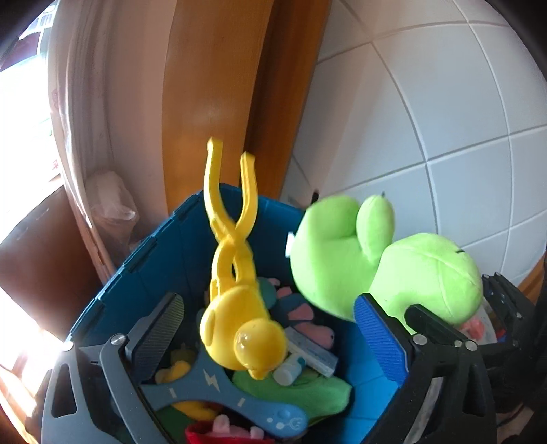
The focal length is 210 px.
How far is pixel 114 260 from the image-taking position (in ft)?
3.319

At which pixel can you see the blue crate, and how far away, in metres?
[164,260], 0.288 metres

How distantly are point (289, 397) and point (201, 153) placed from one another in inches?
25.40

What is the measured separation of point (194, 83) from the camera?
1.480 feet

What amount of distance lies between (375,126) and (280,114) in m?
0.292

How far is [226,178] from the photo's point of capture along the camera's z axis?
0.619 m

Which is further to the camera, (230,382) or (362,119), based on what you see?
(362,119)

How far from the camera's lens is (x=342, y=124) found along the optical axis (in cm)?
55.8

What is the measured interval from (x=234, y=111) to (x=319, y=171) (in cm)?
34.3

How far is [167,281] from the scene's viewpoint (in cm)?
30.3

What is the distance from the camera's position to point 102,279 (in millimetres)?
1076

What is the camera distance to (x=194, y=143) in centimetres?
57.3

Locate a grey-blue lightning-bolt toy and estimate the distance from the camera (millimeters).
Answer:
[212, 383], 234 millimeters

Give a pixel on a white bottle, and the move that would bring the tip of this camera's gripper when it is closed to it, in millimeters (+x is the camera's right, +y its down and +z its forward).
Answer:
[289, 371], offset (29, 183, 145)

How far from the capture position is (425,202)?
60.6 centimetres

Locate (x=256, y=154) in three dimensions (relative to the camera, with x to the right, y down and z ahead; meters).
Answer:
(-0.041, -0.229, 0.595)

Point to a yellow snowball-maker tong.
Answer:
(239, 328)

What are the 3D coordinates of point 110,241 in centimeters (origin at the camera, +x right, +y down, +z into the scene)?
(-87.3, 5.4, 90.5)

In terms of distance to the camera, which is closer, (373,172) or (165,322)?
(165,322)

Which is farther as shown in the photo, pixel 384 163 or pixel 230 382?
pixel 384 163

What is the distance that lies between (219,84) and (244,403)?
66.4 centimetres

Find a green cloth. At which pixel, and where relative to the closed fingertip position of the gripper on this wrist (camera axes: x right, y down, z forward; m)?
[301, 389], offset (0.049, 0.216, 0.132)

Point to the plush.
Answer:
(383, 260)
